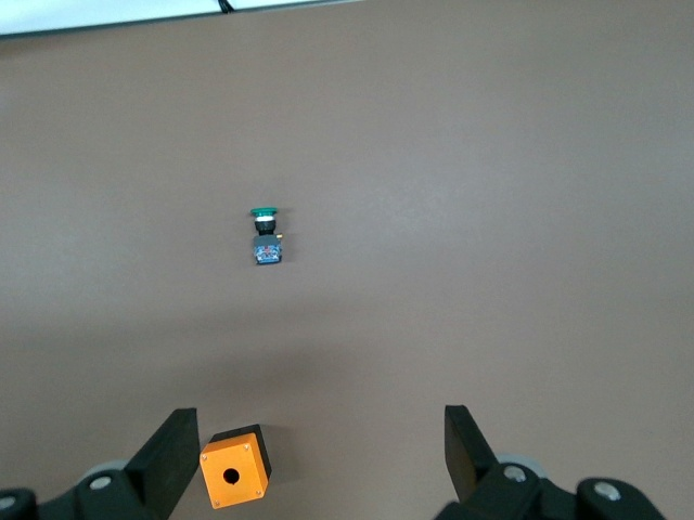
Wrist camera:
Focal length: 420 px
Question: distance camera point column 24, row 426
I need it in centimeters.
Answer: Estimated at 62.2 cm.

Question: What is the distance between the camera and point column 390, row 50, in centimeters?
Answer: About 59.9 cm from the camera.

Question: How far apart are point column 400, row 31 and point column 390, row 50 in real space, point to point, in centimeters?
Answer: Straight line: 3.0 cm.

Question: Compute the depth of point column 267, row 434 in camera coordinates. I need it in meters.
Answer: Its depth is about 0.624 m.

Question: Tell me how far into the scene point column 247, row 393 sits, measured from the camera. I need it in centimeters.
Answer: 62.1 cm or so.

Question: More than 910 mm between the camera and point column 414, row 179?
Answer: no

